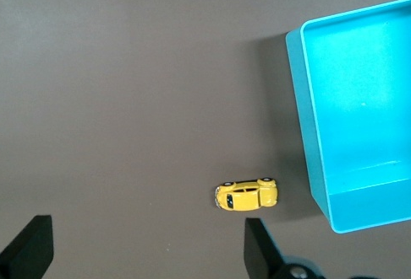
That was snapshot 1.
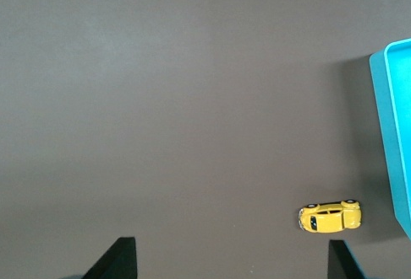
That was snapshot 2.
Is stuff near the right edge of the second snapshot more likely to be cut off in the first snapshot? No.
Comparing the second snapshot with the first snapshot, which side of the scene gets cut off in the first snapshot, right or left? Left.
